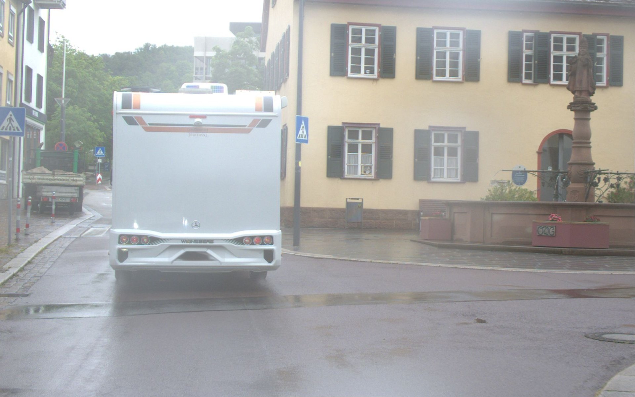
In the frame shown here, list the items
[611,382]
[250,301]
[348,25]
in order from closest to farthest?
1. [611,382]
2. [250,301]
3. [348,25]

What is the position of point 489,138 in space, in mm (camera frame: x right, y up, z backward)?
(5330, 1697, -34646)

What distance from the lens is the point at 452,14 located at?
3465 cm

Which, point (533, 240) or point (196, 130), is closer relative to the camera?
point (196, 130)

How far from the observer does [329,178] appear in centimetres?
3413

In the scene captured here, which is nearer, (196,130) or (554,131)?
(196,130)

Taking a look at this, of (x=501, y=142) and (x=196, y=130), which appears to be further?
(x=501, y=142)

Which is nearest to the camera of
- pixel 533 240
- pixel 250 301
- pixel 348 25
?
pixel 250 301

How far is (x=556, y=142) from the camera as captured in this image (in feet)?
119

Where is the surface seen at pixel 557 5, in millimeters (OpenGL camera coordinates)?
(7372, 5735, -34583)

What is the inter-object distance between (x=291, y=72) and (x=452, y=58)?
5289 mm

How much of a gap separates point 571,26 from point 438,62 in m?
4.36

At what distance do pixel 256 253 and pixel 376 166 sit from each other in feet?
66.0

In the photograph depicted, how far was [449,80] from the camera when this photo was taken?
3459 cm

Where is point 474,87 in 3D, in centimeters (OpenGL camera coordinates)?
(487, 325, -3468)

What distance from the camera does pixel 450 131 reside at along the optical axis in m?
34.7

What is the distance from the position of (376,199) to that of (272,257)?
1983 centimetres

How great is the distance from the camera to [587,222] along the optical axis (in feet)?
76.1

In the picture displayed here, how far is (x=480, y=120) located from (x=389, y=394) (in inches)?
1068

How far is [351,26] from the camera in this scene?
34.3 meters

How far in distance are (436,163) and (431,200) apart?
1.13 meters

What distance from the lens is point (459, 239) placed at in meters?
26.6

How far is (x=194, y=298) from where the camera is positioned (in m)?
14.4
